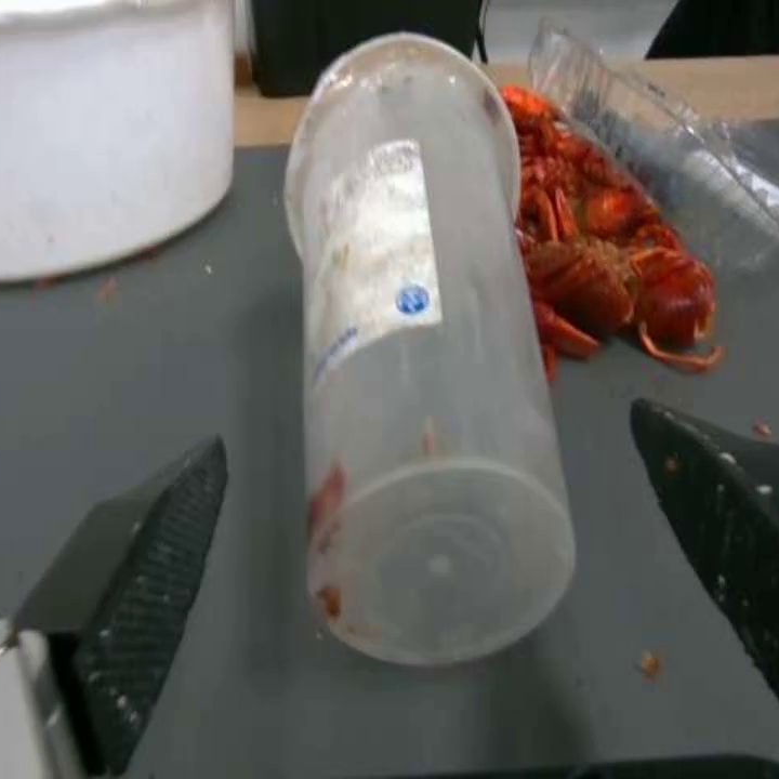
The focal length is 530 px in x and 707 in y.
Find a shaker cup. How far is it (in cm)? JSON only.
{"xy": [425, 368], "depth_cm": 10.7}
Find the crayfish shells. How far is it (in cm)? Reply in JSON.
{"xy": [610, 271], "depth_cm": 21.4}
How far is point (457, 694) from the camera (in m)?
0.13
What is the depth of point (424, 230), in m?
0.13
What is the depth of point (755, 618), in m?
0.09
